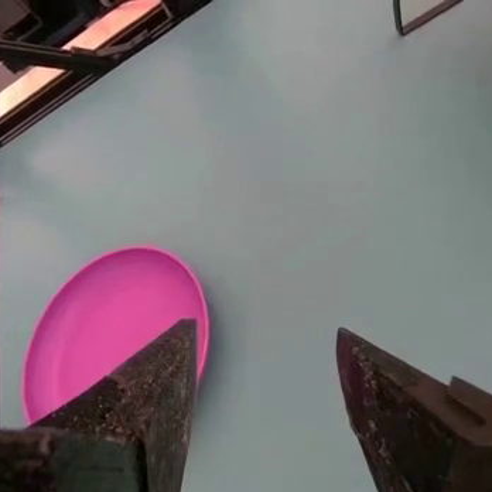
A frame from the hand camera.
How far must I push the gripper forward so the fingertips line up with the pink plate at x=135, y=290 (millimeters)?
about 308 mm

The pink plate, left or right of the fingertips, and how much (millimeters)?
91 mm left

